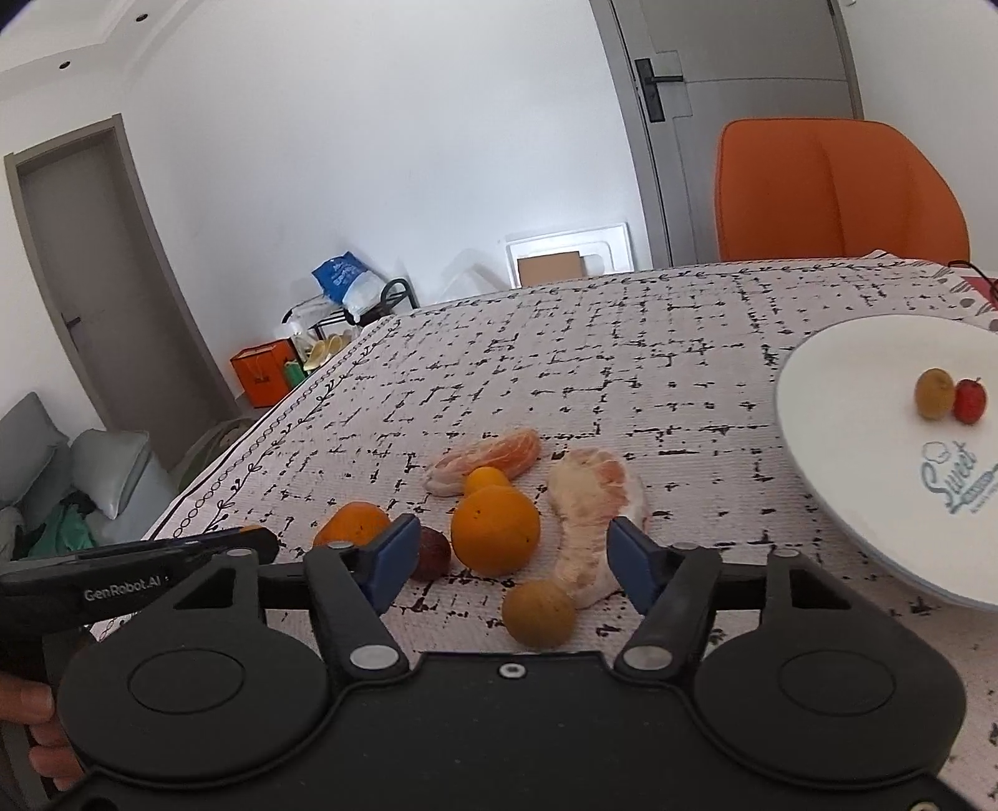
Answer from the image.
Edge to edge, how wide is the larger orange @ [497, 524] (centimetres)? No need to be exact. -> approx. 4 cm
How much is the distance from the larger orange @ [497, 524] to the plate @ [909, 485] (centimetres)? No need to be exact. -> approx. 19 cm
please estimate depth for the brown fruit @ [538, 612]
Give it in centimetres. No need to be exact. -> approx. 15 cm
